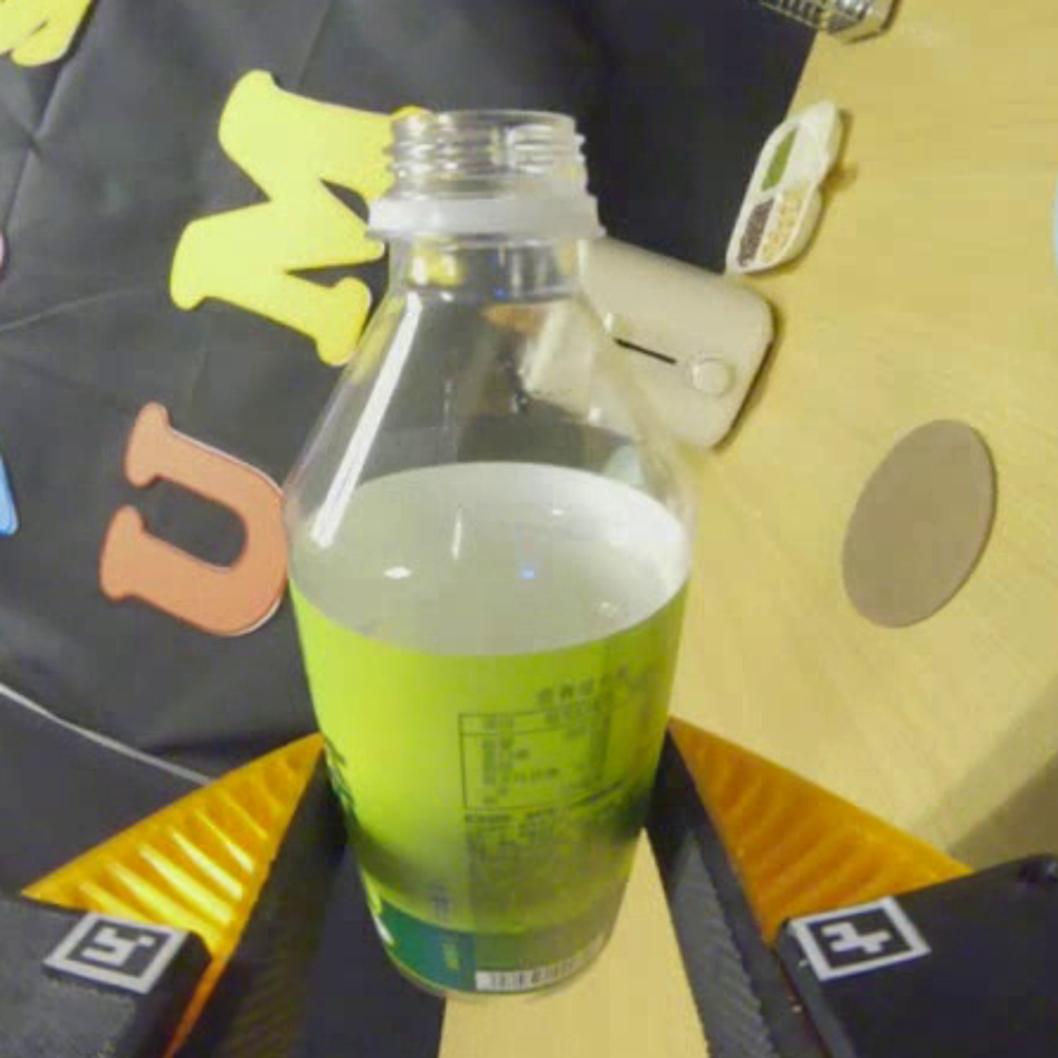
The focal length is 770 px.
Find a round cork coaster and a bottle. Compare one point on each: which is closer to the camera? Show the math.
Round cork coaster: at (923, 506), depth ≈ 29.9 cm
Bottle: at (482, 487), depth ≈ 9.6 cm
Comparison: 9.6 < 29.9
Closer: bottle
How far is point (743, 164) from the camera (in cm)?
75.4
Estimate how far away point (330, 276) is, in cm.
84.6
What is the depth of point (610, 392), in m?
0.104
